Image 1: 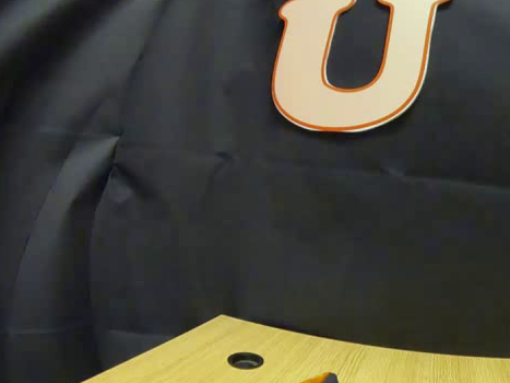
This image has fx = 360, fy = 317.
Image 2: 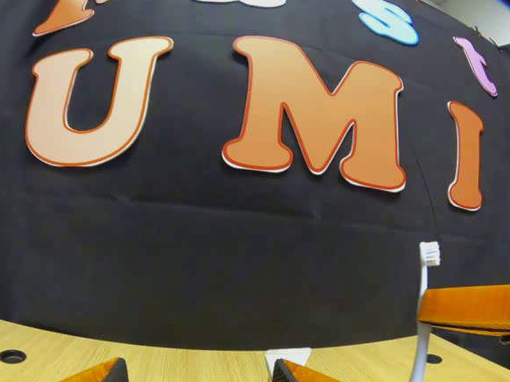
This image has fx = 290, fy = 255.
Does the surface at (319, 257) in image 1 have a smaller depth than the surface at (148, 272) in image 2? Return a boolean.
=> False
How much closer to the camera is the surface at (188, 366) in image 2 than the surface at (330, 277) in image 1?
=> 17.2 cm.
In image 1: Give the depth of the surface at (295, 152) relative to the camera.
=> 64.1 cm.
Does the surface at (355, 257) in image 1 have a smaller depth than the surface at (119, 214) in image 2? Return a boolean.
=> False
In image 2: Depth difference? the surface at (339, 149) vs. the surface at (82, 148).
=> 8.2 cm.
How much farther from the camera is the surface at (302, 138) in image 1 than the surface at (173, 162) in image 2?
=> 11.1 cm.
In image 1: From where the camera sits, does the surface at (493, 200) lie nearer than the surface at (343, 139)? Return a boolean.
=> True
